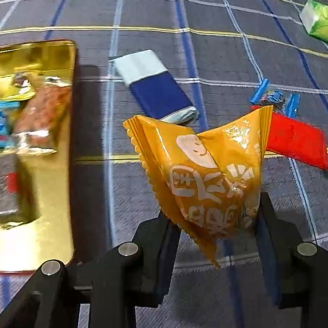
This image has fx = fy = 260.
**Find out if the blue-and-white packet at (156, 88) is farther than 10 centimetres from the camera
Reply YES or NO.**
YES

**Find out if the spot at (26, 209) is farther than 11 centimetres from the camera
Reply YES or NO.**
YES

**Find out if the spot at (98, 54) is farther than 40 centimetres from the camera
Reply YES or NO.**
NO

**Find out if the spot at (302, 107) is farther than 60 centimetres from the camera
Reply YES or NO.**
NO

